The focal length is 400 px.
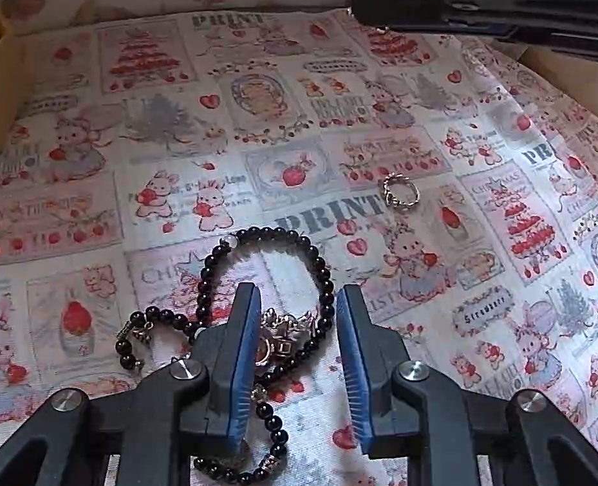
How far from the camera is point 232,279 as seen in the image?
15.2 cm

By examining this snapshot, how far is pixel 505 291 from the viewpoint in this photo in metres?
0.178

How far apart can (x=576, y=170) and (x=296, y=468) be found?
0.284m

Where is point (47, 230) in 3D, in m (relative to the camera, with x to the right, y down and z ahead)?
(-0.102, -0.002, 0.138)

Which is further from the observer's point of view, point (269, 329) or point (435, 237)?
point (435, 237)

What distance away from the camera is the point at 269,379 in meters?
0.135

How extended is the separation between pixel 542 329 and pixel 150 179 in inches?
8.02

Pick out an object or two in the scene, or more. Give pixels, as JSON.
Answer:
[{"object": "small silver ring", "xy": [401, 192]}]

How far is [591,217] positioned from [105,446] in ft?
0.947

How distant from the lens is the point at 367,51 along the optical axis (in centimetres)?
25.3

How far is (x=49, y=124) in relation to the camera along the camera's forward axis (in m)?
0.158

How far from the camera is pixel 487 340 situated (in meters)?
0.162

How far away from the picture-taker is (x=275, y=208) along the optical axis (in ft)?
0.565

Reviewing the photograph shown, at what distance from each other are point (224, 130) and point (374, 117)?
0.289 feet

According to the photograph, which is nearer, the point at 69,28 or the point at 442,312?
the point at 442,312

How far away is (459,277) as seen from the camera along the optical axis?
0.175m

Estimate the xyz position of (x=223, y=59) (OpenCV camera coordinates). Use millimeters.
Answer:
(-45, -107, 212)

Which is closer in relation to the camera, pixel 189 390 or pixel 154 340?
pixel 189 390
